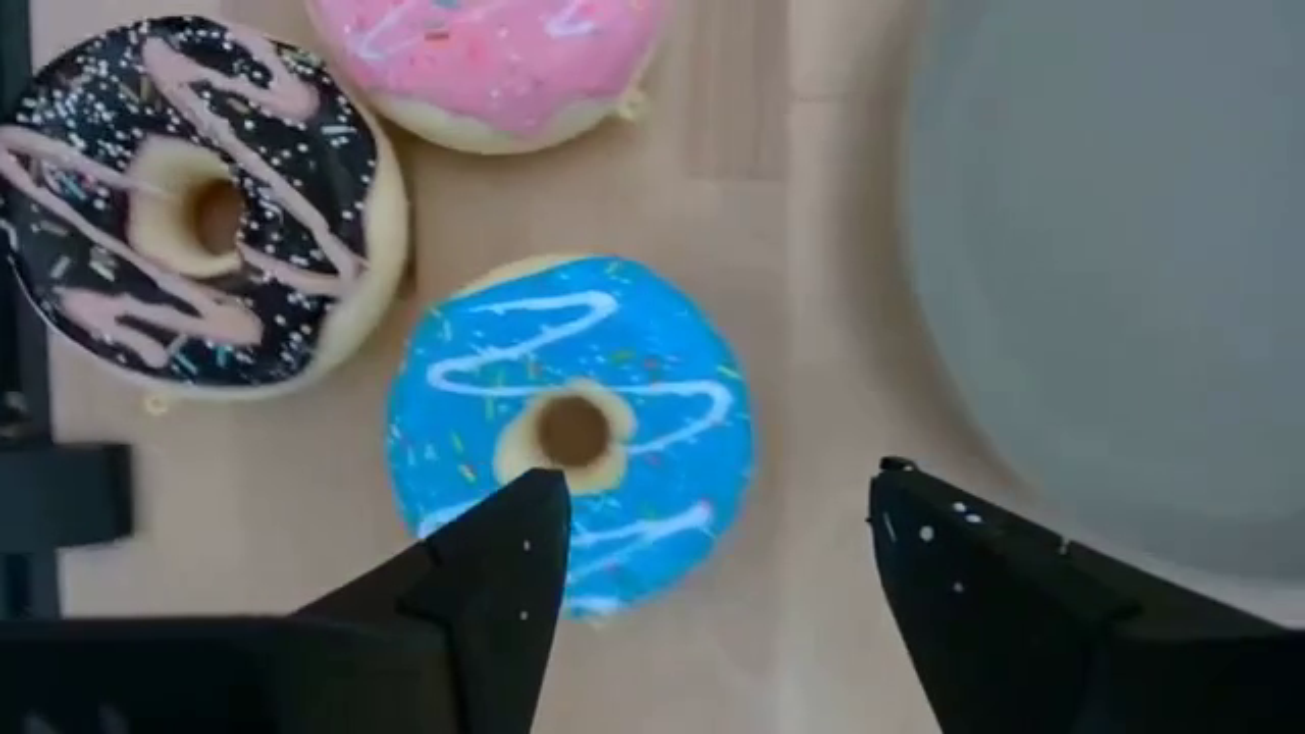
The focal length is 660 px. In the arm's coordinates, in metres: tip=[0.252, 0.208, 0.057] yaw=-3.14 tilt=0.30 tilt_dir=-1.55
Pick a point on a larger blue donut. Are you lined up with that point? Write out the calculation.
Larger blue donut: pixel (571, 429)
Spot straight below the gripper: (706, 450)
Gap right in the image ≈ -0.028 m
Gap up in the image ≈ 0.004 m
Image right, in the arm's axes = (cos(yaw), sin(yaw)) = (cos(-3.14), sin(-3.14)) = (-1.000, -0.002)
Image up, in the arm's axes = (-sin(yaw), cos(yaw)) = (0.002, -1.000)
Move = gap right × image right + gap up × image up = -0.028 × (-1.000, -0.002) + 0.004 × (0.002, -1.000) = (0.028, -0.004) m
Target = tip + move = (0.252, 0.208) + (0.028, -0.004) = (0.280, 0.204) m
Length of the move = √(0.028² + (-0.004)²) = 0.028 m
Lined up (within 0.02 m)? 0.028 ≥ 0.02, so no
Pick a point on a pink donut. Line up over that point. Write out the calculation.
Pink donut: pixel (500, 62)
Spot straight below the gripper: (706, 450)
Gap right in the image ≈ -0.043 m
Gap up in the image ≈ 0.079 m
Image right, in the arm's axes = (cos(yaw), sin(yaw)) = (cos(-3.14), sin(-3.14)) = (-1.000, -0.002)
Image up, in the arm's axes = (-sin(yaw), cos(yaw)) = (0.002, -1.000)
Move = gap right × image right + gap up × image up = -0.043 × (-1.000, -0.002) + 0.079 × (0.002, -1.000) = (0.043, -0.079) m
Target = tip + move = (0.252, 0.208) + (0.043, -0.079) = (0.295, 0.129) m
Length of the move = √(0.043² + (-0.079)²) = 0.090 m
Lined up already (within 0.02 m)? 0.090 ≥ 0.02, so no
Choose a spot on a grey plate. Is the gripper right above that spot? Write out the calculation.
Grey plate: pixel (1124, 266)
Spot straight below the gripper: (706, 450)
Gap right in the image ≈ 0.105 m
Gap up in the image ≈ 0.042 m
Image right, in the arm's axes = (cos(yaw), sin(yaw)) = (cos(-3.14), sin(-3.14)) = (-1.000, -0.002)
Image up, in the arm's axes = (-sin(yaw), cos(yaw)) = (0.002, -1.000)
Move = gap right × image right + gap up × image up = 0.105 × (-1.000, -0.002) + 0.042 × (0.002, -1.000) = (-0.105, -0.042) m
Target = tip + move = (0.252, 0.208) + (-0.105, -0.042) = (0.147, 0.166) m
Length of the move = √((-0.105)² + (-0.042)²) = 0.113 m
Lined up (within 0.02 m)? 0.113 ≥ 0.02, so no
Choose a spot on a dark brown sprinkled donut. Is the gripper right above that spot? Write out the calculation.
Dark brown sprinkled donut: pixel (194, 206)
Spot straight below the gripper: (706, 450)
Gap right in the image ≈ -0.114 m
Gap up in the image ≈ 0.052 m
Image right, in the arm's axes = (cos(yaw), sin(yaw)) = (cos(-3.14), sin(-3.14)) = (-1.000, -0.002)
Image up, in the arm's axes = (-sin(yaw), cos(yaw)) = (0.002, -1.000)
Move = gap right × image right + gap up × image up = -0.114 × (-1.000, -0.002) + 0.052 × (0.002, -1.000) = (0.114, -0.052) m
Target = tip + move = (0.252, 0.208) + (0.114, -0.052) = (0.366, 0.156) m
Length of the move = √(0.114² + (-0.052)²) = 0.125 m
Lined up (within 0.02 m)? 0.125 ≥ 0.02, so no
